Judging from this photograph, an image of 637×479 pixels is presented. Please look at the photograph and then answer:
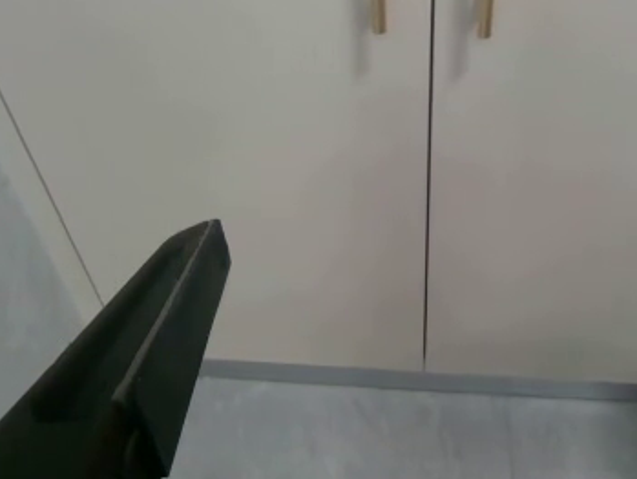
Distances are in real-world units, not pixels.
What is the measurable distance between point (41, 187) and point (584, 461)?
2.382ft

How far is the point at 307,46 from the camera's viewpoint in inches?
19.03

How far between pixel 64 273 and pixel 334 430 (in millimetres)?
395

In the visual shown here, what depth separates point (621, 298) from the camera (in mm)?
607

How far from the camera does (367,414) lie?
0.831 meters

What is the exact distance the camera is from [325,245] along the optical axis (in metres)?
0.625

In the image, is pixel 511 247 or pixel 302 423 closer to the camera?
pixel 511 247

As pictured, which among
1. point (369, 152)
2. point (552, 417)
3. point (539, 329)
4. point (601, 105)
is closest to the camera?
point (601, 105)

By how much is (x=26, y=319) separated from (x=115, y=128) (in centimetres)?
25.8

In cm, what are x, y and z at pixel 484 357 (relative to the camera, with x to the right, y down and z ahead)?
(20.4, 14.5, 70.8)

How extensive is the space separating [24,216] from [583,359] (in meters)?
0.653

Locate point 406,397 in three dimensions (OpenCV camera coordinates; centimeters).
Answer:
(12.6, 22.9, 84.6)

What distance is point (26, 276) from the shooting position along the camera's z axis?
0.686m

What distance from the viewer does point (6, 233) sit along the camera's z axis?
2.160 ft

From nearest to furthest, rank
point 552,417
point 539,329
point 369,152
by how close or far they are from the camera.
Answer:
point 369,152 < point 539,329 < point 552,417

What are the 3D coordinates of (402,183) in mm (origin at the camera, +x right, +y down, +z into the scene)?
(79, -53, 555)

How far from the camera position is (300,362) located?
767 millimetres

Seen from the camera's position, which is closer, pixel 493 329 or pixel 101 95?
pixel 101 95

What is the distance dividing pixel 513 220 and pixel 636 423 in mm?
429

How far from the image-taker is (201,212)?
625mm

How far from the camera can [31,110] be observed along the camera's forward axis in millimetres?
579

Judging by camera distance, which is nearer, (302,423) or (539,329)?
(539,329)

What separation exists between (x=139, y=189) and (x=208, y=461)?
0.392 metres
